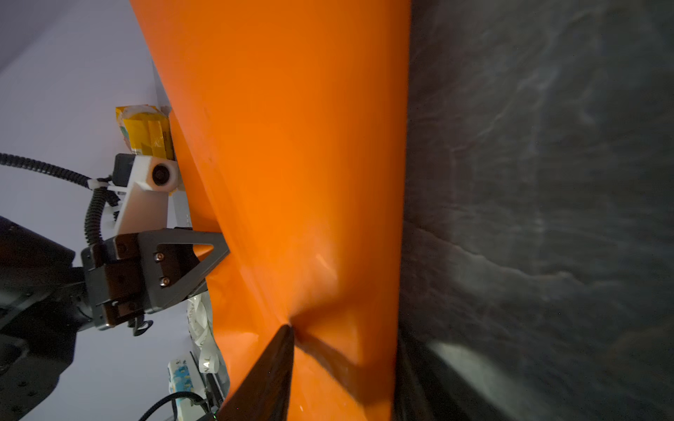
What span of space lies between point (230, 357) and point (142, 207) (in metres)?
0.16

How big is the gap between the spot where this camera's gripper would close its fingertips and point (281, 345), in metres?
0.03

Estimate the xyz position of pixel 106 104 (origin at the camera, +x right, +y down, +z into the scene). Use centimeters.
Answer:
(-48.6, -19.1, 49.1)

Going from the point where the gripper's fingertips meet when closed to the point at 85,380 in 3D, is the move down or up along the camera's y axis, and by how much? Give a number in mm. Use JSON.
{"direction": "down", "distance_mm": 343}

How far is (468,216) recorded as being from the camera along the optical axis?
70 millimetres

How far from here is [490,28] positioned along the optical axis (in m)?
0.06

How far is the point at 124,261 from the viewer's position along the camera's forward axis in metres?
0.20

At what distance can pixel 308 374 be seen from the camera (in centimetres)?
10.5

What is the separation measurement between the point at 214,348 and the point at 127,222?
11.01 inches

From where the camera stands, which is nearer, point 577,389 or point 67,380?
point 577,389

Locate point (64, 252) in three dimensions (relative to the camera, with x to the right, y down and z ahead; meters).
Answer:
(-0.260, 0.043, 0.222)

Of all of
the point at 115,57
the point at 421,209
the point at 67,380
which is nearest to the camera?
the point at 421,209

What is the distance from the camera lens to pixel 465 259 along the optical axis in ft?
0.24

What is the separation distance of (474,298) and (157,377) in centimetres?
90.6

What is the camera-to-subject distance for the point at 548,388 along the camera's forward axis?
0.06 metres

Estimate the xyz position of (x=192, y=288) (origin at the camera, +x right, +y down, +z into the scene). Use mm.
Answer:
(-130, 71, 208)

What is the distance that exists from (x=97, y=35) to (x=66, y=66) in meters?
0.08

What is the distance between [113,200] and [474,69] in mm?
317

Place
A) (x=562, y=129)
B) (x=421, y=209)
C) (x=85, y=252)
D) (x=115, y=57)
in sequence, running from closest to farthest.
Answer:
1. (x=562, y=129)
2. (x=421, y=209)
3. (x=85, y=252)
4. (x=115, y=57)

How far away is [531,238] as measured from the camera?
2.35 inches

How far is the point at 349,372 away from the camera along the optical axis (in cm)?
8.4

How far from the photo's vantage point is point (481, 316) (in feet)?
0.23

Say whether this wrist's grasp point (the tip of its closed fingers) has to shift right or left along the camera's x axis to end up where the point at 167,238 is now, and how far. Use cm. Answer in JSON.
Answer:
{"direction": "left", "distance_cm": 15.2}

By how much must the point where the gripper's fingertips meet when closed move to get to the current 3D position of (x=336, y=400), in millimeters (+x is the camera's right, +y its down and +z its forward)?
(-1, 24, 1)

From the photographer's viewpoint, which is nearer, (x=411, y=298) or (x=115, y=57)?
(x=411, y=298)

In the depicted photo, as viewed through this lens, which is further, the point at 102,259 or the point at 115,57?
the point at 115,57

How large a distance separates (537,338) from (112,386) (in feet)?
3.00
